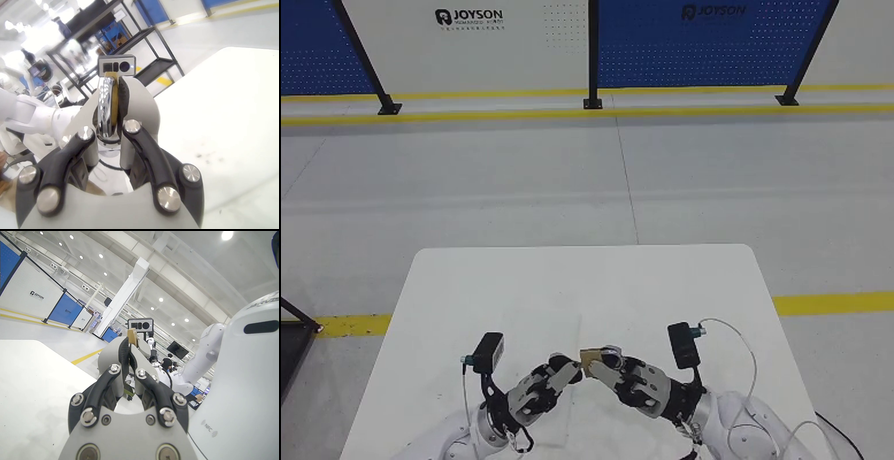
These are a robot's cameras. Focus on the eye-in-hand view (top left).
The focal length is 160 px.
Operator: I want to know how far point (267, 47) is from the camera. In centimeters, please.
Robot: 151.4 cm
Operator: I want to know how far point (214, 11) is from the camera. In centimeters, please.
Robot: 281.6 cm
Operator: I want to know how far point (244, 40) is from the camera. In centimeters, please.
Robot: 176.8 cm
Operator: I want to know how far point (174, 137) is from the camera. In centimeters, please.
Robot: 49.3 cm
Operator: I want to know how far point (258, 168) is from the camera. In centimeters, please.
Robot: 32.8 cm
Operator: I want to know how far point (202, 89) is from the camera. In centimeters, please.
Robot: 57.7 cm
